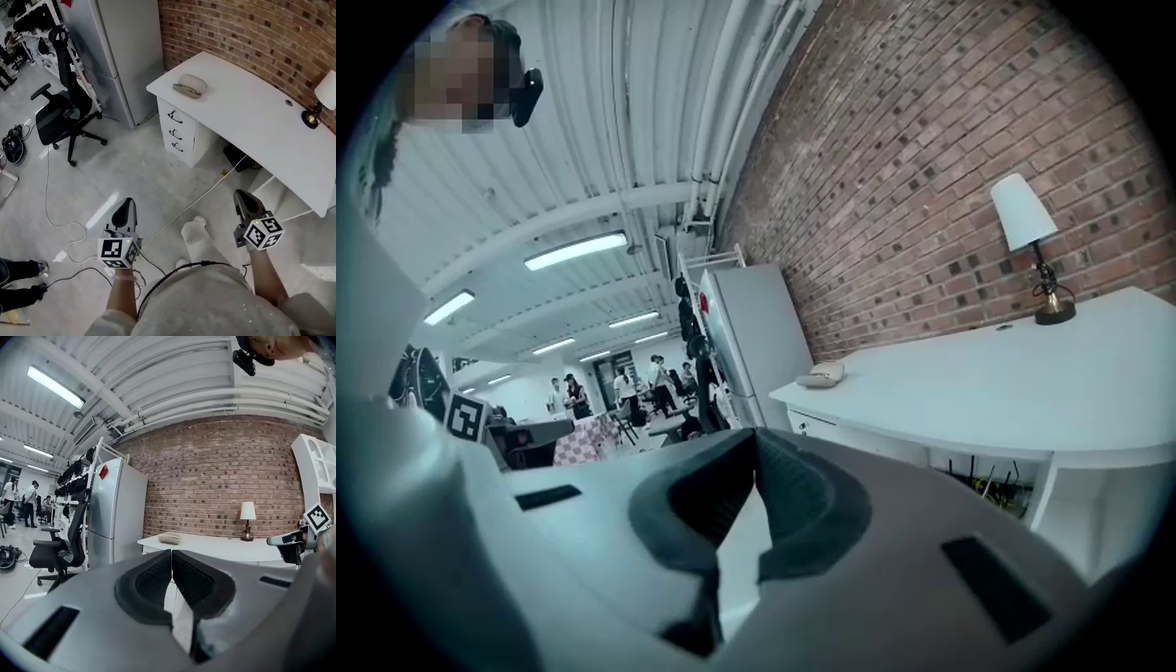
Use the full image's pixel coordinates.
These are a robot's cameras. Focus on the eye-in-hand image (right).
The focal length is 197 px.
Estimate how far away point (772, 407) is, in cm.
117.7
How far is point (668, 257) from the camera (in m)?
2.65
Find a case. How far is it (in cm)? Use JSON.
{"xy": [824, 377], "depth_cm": 60.8}
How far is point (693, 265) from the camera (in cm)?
174.5
